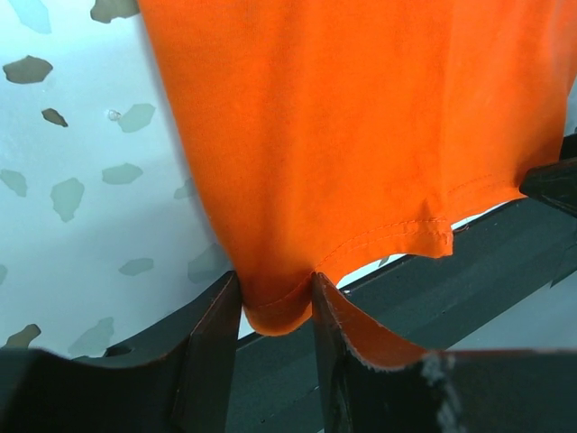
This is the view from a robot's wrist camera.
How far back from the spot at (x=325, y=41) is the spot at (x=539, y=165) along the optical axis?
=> The difference in camera distance, the spot at (x=539, y=165) minus the spot at (x=325, y=41), is 8.0cm.
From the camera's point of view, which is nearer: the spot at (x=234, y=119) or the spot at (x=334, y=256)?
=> Of the spot at (x=234, y=119) and the spot at (x=334, y=256), the lower depth value goes to the spot at (x=234, y=119).
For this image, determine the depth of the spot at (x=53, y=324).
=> The camera sees the spot at (x=53, y=324) at a depth of 12.2cm.
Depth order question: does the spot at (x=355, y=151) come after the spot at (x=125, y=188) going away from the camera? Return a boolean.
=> True
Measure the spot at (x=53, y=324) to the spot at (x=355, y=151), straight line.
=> The straight-line distance between the spot at (x=53, y=324) and the spot at (x=355, y=151) is 12.9cm.
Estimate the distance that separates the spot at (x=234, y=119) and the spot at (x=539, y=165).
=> The real-world distance between the spot at (x=234, y=119) and the spot at (x=539, y=165) is approximately 18.2cm.
